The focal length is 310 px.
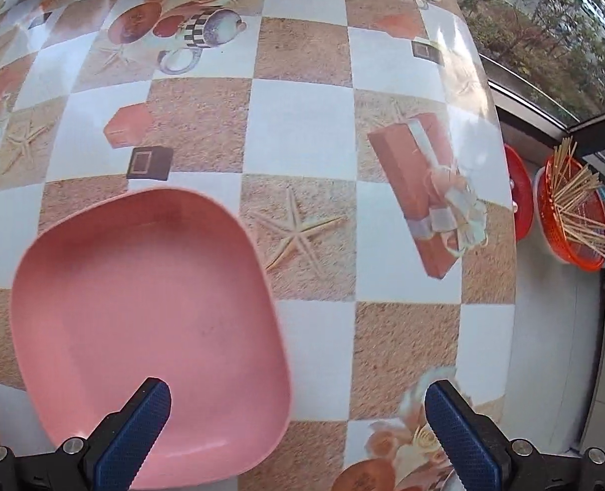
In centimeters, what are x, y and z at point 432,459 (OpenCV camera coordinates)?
(9.3, 14.5, 16.1)

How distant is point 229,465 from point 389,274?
0.143 metres

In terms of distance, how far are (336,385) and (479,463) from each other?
0.364 ft

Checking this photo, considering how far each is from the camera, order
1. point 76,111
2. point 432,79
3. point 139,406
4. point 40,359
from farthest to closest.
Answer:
point 432,79 > point 76,111 > point 40,359 > point 139,406

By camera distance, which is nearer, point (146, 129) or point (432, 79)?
point (146, 129)

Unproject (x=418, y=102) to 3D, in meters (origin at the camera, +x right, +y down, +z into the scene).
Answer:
(0.083, -0.106, 0.195)

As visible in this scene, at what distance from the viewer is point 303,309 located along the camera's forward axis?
0.163 metres

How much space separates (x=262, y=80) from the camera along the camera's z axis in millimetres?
178

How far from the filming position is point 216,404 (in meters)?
0.147

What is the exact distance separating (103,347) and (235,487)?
0.116 meters

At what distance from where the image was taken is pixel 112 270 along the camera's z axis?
0.147 metres

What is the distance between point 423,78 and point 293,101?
107 mm

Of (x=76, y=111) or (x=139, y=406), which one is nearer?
(x=139, y=406)

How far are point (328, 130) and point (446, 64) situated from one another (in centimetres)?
13.8

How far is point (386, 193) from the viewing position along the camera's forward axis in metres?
0.179

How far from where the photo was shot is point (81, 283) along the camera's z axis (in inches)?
5.60

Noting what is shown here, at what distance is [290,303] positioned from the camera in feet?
0.535

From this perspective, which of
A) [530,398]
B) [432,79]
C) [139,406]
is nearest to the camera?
[139,406]

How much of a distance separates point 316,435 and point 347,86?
0.222 metres

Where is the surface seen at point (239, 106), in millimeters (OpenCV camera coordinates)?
(-38, -87, 174)

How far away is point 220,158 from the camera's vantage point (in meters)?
0.168

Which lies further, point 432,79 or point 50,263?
point 432,79

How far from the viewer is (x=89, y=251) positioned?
14.5cm
